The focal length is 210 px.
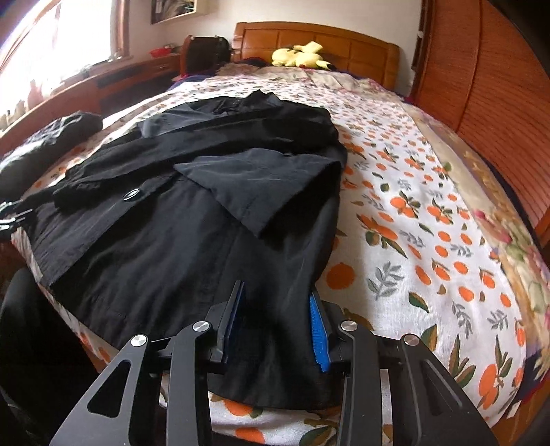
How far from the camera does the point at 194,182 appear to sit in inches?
8.26

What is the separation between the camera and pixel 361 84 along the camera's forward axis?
116.2 cm

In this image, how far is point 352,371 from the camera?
0.174 feet

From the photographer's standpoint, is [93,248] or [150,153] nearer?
[93,248]

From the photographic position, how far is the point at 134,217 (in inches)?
6.91

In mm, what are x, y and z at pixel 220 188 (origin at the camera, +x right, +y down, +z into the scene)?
(-49, -41, 182)

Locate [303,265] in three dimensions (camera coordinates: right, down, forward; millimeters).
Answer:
(19, 21, 139)

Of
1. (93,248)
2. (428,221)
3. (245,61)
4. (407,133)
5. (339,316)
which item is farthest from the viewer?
(245,61)

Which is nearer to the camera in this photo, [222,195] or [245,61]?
[222,195]

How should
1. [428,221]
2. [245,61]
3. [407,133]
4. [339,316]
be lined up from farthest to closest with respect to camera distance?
[245,61], [407,133], [428,221], [339,316]

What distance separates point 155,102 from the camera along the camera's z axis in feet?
1.831

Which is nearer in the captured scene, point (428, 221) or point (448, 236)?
point (448, 236)

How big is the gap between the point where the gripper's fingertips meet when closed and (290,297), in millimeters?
10

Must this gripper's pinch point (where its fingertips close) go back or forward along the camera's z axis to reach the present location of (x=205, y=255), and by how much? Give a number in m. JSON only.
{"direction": "forward", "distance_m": 0.020}

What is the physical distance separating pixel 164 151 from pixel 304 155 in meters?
0.196

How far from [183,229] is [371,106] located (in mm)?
900

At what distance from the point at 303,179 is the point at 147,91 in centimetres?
179.8

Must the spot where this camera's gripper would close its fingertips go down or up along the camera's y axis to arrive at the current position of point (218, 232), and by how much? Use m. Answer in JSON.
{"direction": "up", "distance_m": 0.038}

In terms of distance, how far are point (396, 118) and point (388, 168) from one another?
0.438m

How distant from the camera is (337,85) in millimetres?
1087

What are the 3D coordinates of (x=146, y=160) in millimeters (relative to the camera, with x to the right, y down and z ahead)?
(-177, -102, 239)

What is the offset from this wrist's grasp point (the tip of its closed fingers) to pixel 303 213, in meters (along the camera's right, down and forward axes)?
(0.022, -0.053, 0.041)

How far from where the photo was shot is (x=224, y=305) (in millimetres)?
93

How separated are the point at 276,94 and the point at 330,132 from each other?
0.540 meters

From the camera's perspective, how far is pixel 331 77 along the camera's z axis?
113.7 centimetres

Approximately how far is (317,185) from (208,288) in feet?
0.403

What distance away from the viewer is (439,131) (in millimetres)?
475
